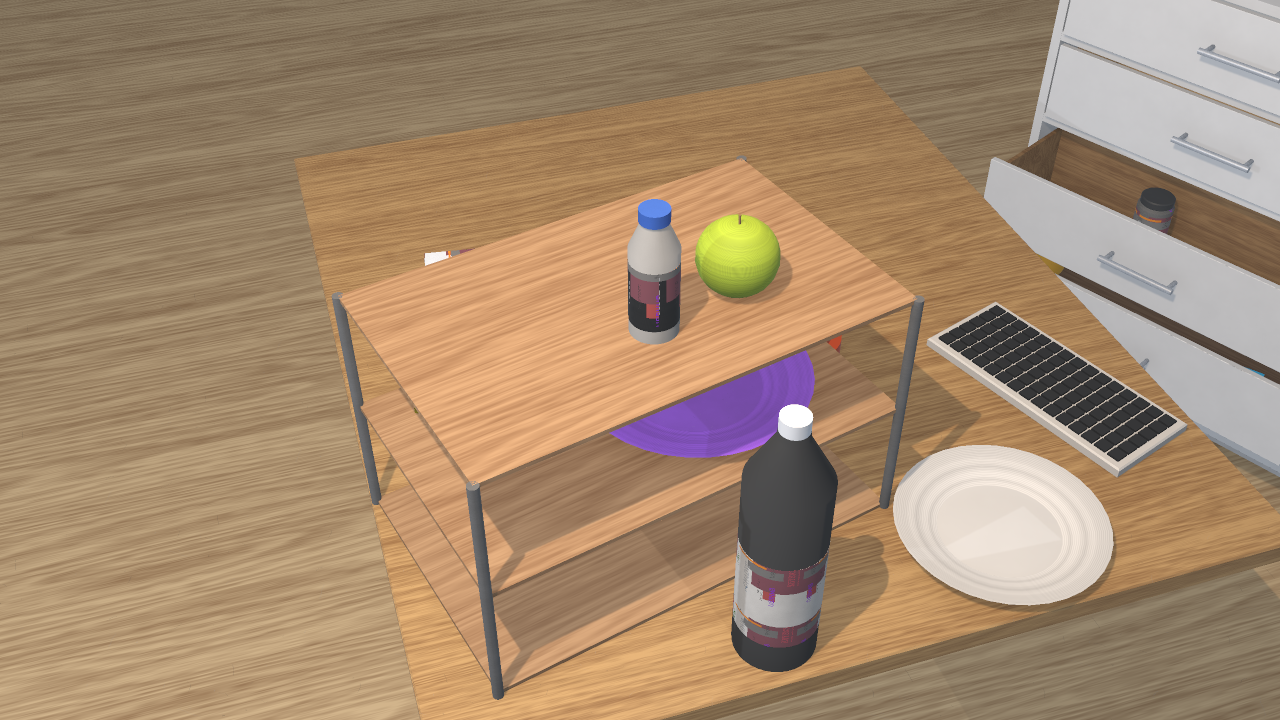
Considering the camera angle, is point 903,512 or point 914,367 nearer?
point 903,512

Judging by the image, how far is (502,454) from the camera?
3.736 feet

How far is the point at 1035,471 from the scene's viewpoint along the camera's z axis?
151.6cm

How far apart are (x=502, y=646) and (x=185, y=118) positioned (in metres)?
2.620

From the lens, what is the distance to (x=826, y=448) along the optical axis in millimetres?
1559

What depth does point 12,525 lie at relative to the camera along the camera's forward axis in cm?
242.0

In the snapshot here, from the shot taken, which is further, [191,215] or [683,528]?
[191,215]

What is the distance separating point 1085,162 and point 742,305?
151.4cm

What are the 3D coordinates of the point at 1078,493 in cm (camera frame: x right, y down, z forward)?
(49.5, 15.1, 148.6)

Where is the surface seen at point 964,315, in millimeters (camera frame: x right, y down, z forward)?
(434, -59, 1758)

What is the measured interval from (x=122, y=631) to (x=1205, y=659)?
182.0 centimetres

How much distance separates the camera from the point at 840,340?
1681 millimetres

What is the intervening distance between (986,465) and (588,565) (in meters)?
0.480

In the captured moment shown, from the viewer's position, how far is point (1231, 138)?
2246 millimetres

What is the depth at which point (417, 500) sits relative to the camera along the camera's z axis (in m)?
1.497

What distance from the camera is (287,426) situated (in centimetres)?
261.9

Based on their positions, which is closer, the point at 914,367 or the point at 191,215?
the point at 914,367

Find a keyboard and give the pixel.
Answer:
(1058, 388)
